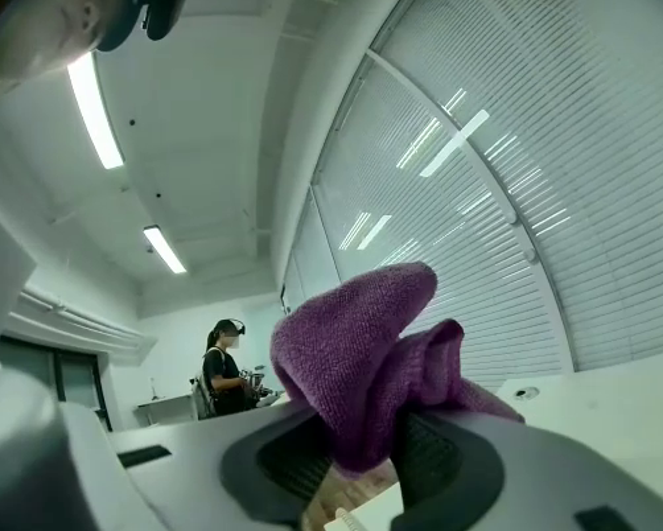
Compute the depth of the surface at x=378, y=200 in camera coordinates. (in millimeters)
Roughly 954 millimeters.

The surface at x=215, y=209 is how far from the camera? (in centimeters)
I'd say 307.2 centimeters.

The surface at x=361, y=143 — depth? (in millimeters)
I'd estimate 1032 millimeters.

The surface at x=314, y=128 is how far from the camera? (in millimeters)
The surface at x=314, y=128 sits about 1536 millimeters away.

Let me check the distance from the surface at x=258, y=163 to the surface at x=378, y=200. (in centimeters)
It comes to 232.8 centimeters.

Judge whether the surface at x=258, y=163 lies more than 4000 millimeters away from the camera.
No

